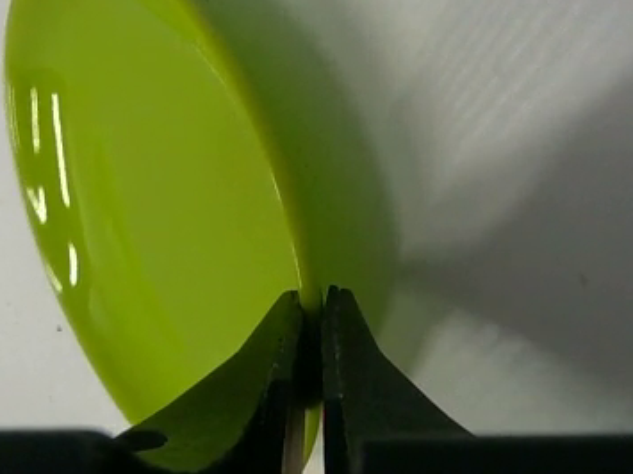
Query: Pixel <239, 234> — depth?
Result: Pixel <239, 234> is at a depth of 17.6 centimeters.
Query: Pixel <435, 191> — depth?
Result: Pixel <435, 191> is at a depth of 13.5 centimeters.
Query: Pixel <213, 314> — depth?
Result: Pixel <213, 314> is at a depth of 20.0 centimeters.
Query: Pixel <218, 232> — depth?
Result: Pixel <218, 232> is at a depth of 18.4 centimeters.
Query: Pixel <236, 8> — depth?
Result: Pixel <236, 8> is at a depth of 15.9 centimeters.
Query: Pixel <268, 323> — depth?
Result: Pixel <268, 323> is at a depth of 12.2 centimeters.
